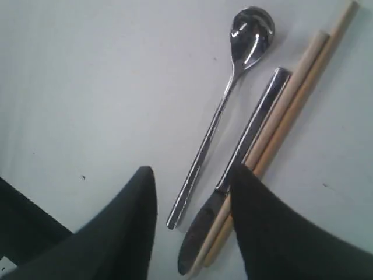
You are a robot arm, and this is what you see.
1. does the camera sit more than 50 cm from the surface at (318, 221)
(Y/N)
N.
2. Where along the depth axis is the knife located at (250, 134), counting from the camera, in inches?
9.1
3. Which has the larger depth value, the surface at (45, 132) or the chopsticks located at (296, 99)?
surface at (45, 132)
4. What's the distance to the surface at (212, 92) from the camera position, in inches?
9.6
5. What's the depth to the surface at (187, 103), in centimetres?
25.4
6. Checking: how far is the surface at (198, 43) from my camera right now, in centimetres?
24.3
